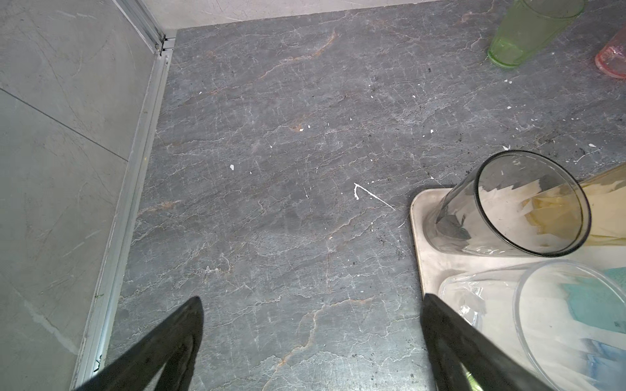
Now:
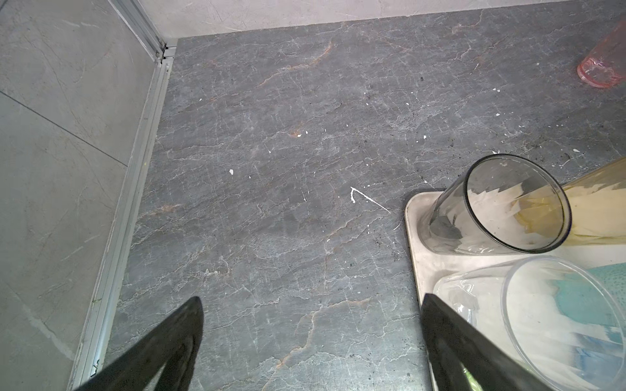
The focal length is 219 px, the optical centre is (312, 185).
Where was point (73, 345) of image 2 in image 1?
[77, 340]
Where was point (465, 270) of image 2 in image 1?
[472, 271]
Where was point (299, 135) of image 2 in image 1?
[301, 129]
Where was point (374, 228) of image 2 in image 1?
[378, 225]
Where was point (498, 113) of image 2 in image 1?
[509, 106]
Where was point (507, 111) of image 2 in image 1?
[519, 104]
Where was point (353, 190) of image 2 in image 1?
[357, 186]
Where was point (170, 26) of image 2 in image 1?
[169, 17]
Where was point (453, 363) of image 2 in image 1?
on the gripper
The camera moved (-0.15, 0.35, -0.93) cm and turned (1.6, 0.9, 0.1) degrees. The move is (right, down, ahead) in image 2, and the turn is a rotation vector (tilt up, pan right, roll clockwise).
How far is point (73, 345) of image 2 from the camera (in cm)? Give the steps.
Match in image 1: (77, 340)
Lens distortion: small, but non-square pixels can throw off triangulation
Depth ≈ 32.5 cm
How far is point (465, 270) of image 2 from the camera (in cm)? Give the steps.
Match in image 1: (472, 271)
Lens distortion: small
Without the rotation = (472, 271) rotated by (-1.6, -0.9, -0.1) degrees = (469, 277)
Shift in y = 277 - 270 = 7 px, too small to triangulate
Depth ≈ 29.7 cm
